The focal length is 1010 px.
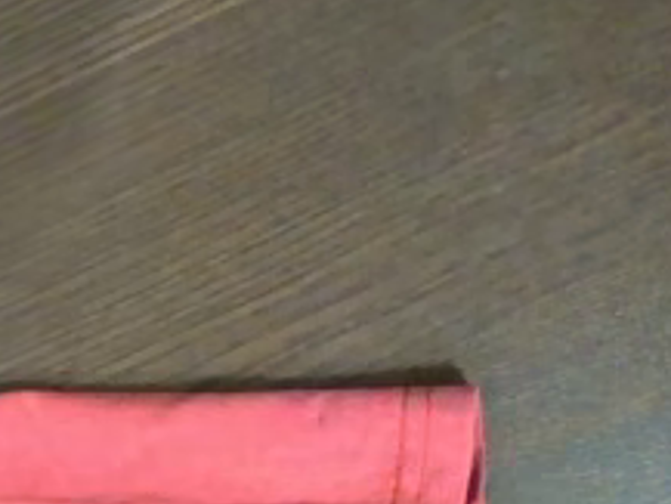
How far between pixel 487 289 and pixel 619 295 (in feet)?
0.11

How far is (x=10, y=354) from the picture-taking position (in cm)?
26.6

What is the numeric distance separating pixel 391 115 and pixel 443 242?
0.04 m

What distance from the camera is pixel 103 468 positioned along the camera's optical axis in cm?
26.3

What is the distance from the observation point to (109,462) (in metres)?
0.26

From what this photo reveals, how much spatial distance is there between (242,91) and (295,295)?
5.6cm

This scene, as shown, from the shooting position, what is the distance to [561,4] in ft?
0.88

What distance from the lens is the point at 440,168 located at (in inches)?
10.44

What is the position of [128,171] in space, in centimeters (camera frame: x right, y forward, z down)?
(-5.4, 26.9, -2.1)

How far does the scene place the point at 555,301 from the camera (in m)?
0.26

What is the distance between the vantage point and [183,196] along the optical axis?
268 millimetres

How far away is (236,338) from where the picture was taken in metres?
0.26

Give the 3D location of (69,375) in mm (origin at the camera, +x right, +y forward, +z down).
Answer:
(-70, 265, 33)

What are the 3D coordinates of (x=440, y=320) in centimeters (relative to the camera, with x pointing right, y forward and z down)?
(2.8, 26.2, 1.8)

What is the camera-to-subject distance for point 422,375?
0.26 m

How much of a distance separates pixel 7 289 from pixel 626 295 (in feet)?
0.53

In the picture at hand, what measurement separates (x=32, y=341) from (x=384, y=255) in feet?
0.32

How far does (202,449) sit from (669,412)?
0.402ft
